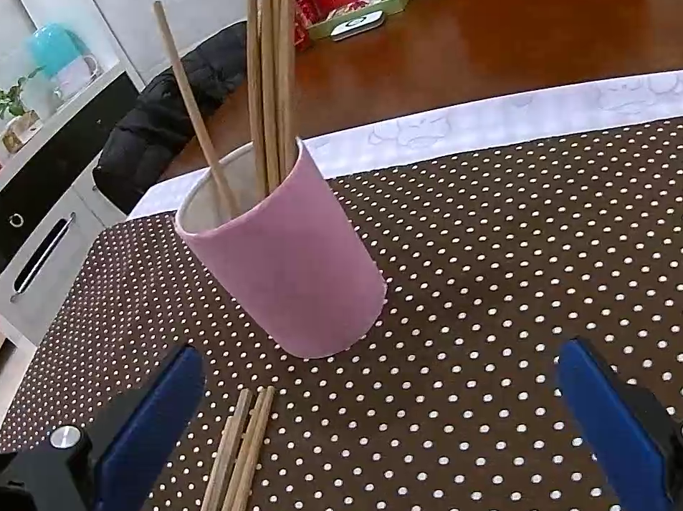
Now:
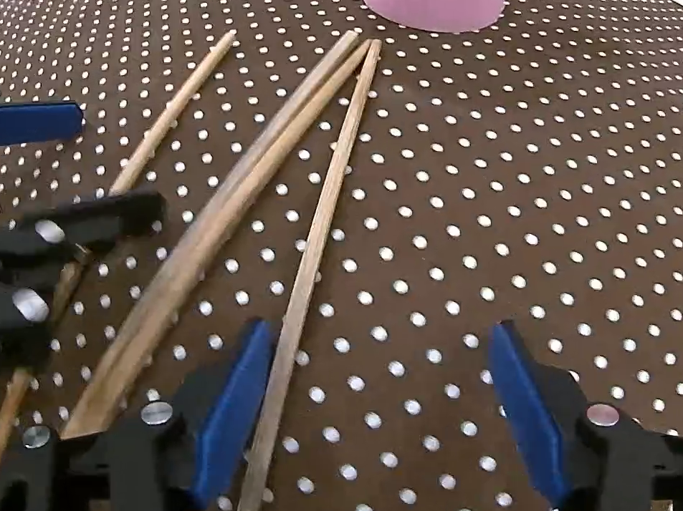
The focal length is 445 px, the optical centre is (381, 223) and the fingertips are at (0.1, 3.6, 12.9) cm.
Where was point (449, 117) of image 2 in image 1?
[344, 451]
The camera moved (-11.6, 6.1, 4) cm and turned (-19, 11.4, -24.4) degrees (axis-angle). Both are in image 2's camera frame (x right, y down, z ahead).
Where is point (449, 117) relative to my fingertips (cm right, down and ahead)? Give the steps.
Match in image 1: (344, 451)
Lens distortion: noticeable, but triangulation still works here
With the camera's turn undone = (344, 451) rotated by (19, -11.4, 24.4) degrees = (204, 246)
Shift in x = 204 - 449 = -245 px
Pixels from centre = 204 - 381 = -177 px
Depth = (focal length * move right - pixels from centre * move ahead) / shift = (445 * (-11.6) - (-177) * 4) / (-245) = (-5162 - (-708)) / (-245) = -4454 / (-245) = 18.2 cm
Right of the camera ≈ 2.8 cm
Down from the camera ≈ -4.5 cm
From the fingertips = (right, down, depth) - fingertips = (2.8, -4.5, 18.2) - (0.1, 3.6, 12.9) = (2.7, -8.1, 5.3) cm
Would the fingertips close on that exact spot? no
